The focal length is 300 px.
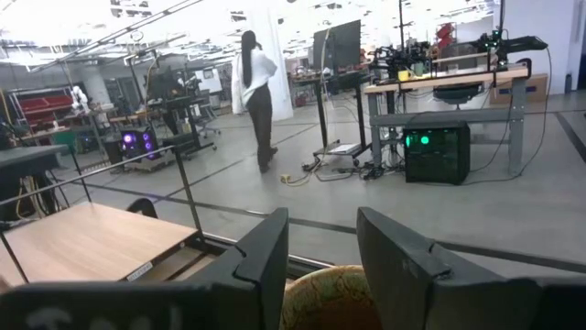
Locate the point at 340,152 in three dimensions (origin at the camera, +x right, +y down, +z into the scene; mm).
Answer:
(541, -163, 3489)

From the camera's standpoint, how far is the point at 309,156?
393.9 cm

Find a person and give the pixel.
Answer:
(255, 87)

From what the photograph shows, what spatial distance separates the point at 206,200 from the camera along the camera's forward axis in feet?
10.166

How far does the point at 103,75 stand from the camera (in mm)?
4948

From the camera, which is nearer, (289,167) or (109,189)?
(289,167)

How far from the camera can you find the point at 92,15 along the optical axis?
472.6 centimetres

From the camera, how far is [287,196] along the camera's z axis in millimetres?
2838

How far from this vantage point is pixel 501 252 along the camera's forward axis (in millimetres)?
1575

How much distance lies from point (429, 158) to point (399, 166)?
1.564 feet

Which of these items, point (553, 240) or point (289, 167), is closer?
point (553, 240)

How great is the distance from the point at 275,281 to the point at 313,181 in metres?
3.053

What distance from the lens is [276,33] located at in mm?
5243

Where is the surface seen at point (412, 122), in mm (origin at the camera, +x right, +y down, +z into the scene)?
(1043, -388, 2609)

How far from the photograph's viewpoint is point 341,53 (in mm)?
3086

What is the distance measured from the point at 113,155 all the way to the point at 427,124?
4560mm

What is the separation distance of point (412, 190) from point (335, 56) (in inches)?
62.53

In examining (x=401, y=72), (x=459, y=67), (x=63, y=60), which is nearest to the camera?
(x=459, y=67)
